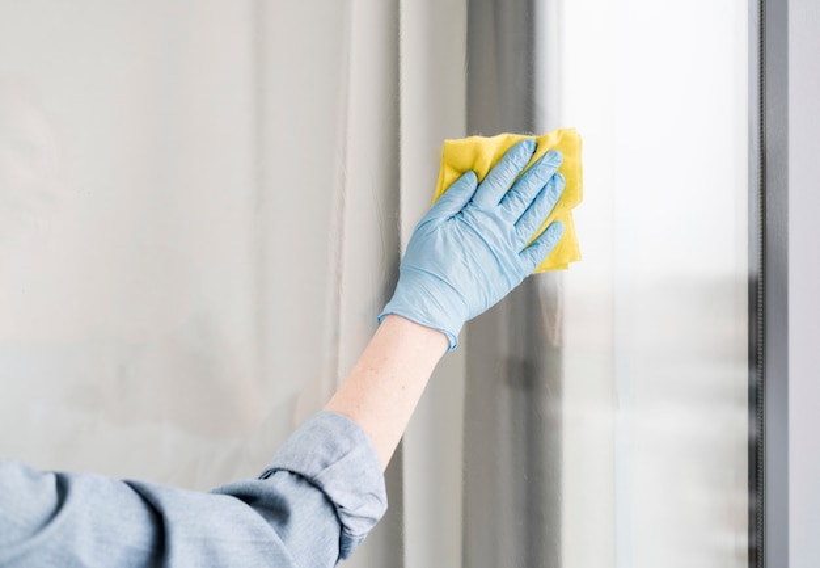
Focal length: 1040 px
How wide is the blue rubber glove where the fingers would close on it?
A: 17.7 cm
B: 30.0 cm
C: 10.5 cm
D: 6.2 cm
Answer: C: 10.5 cm
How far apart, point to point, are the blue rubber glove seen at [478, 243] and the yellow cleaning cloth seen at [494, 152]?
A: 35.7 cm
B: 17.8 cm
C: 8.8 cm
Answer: C: 8.8 cm
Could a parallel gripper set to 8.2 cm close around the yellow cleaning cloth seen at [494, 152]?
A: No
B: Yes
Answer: A: No
